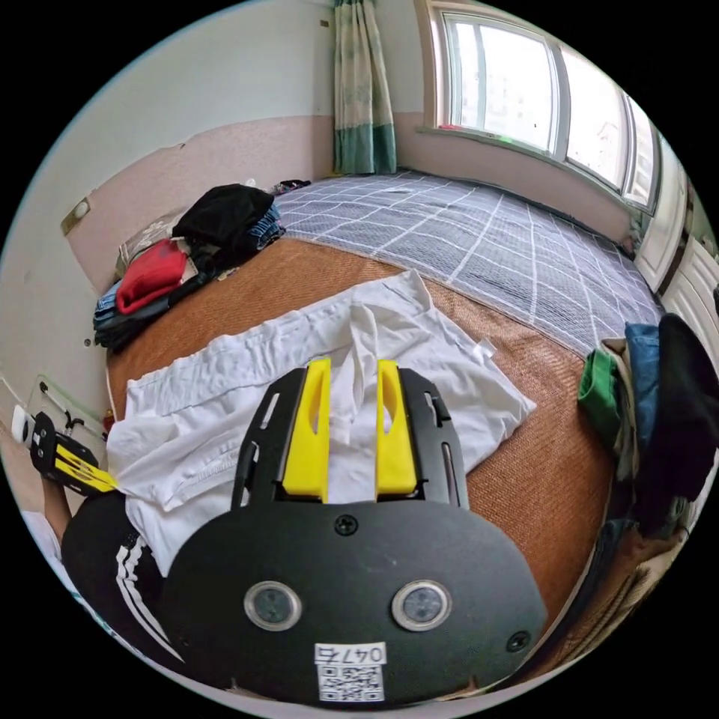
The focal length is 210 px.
<question>Not the pixel distance, the real one: how far is point (460, 219) from point (460, 277)?</question>
<answer>53.4 centimetres.</answer>
<question>Not the pixel distance, the real one: how far is point (378, 305) from point (522, 429)?</question>
<answer>37.8 centimetres.</answer>
<question>Not the pixel distance, the real one: how far is point (190, 261) from point (528, 366)?</question>
<answer>98.3 centimetres.</answer>
<question>Which is closest to the camera between point (522, 429) and point (460, 277)?</question>
<answer>Point (522, 429).</answer>
